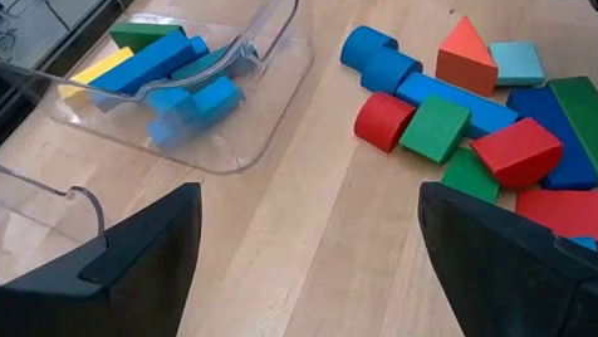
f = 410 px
(1) Working left-to-right across the frame, which of the teal block at (515, 57) and the yellow block at (117, 58) gets handled last, the teal block at (515, 57) or the yellow block at (117, 58)?
Solution: The teal block
(2) Is it true that the yellow block at (117, 58) is anywhere but the left half of the image?
Solution: No
(3) Scanning the photo from its right edge to its left, does the centre come after or before the teal block at (515, 57)?
Solution: After
